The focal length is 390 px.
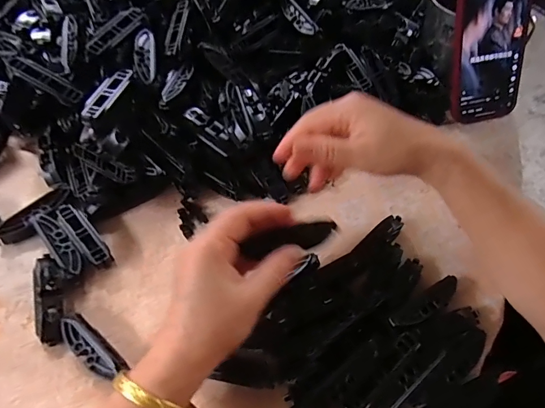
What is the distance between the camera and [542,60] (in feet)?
4.510

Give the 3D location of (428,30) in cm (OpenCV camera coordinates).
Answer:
(17.7, -19.3, 42.8)

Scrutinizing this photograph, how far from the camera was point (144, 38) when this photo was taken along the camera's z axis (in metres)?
0.428

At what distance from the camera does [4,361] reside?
33.9 centimetres

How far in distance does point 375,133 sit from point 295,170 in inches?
3.23

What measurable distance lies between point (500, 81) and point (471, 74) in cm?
3.8

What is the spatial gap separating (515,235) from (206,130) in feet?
0.951

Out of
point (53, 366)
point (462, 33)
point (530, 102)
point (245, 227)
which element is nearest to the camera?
point (245, 227)

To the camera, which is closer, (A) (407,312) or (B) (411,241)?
(A) (407,312)

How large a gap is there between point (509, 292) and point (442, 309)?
6.9 centimetres

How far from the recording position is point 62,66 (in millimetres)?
434

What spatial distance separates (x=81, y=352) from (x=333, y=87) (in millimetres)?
342

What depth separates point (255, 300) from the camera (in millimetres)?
251

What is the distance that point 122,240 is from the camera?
0.391 meters

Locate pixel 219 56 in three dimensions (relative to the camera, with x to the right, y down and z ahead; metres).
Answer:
(-0.049, -0.150, 0.428)

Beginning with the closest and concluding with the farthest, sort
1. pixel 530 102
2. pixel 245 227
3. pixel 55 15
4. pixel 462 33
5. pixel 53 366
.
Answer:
pixel 245 227
pixel 53 366
pixel 462 33
pixel 55 15
pixel 530 102

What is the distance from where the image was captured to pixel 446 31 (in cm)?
40.3

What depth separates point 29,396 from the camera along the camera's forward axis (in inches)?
12.74

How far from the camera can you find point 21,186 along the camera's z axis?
1.462ft

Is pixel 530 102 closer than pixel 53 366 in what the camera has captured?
No

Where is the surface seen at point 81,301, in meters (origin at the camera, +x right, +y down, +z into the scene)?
(-0.162, 0.087, 0.365)

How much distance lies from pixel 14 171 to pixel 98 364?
25.1 cm

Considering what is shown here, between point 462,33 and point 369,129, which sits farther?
point 462,33
